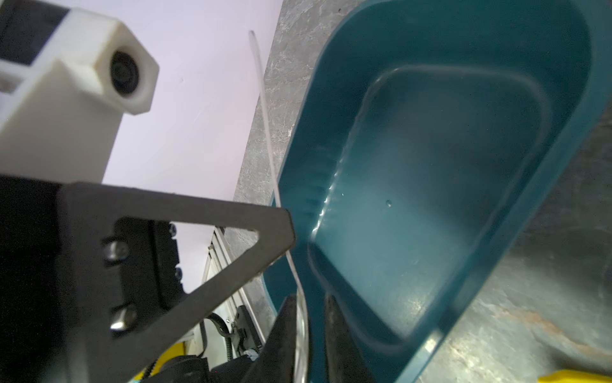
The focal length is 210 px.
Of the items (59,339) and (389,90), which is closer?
(59,339)

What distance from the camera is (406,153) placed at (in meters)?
0.183

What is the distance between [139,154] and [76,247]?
0.427 m

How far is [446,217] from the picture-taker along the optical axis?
155 millimetres

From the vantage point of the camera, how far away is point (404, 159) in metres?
0.183

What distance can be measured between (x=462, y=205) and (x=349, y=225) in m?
0.101

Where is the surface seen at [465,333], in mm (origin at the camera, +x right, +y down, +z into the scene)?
(102, 92, 141)

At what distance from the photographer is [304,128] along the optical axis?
20.0 cm

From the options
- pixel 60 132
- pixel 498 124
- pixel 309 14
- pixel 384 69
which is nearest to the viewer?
pixel 60 132

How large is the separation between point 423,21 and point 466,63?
0.044 metres

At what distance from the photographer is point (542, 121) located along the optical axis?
0.404 feet

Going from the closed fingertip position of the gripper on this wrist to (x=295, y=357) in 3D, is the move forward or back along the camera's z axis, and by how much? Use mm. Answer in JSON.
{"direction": "back", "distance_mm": 22}

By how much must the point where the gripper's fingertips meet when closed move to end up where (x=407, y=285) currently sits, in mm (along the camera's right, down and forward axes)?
(79, 25, 77)

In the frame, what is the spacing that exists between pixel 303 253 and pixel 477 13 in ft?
0.771

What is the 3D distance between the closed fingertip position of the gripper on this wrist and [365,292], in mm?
126

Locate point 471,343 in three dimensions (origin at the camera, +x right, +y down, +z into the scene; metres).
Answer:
(0.104, 0.097, 0.139)

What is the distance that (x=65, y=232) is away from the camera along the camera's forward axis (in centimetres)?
6.7

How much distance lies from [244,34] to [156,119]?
219 mm

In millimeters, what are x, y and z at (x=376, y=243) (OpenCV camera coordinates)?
(61, 51, 196)

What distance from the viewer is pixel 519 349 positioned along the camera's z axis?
12.2 cm

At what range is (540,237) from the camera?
0.392 ft

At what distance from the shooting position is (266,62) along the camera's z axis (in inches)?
16.51

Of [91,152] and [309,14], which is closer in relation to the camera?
[91,152]

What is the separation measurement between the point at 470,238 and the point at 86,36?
22.5cm

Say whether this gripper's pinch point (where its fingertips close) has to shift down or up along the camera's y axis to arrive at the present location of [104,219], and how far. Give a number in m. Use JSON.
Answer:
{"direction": "up", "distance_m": 0.039}

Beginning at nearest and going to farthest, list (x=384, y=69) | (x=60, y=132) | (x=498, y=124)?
(x=60, y=132)
(x=498, y=124)
(x=384, y=69)

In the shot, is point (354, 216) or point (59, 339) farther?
point (354, 216)
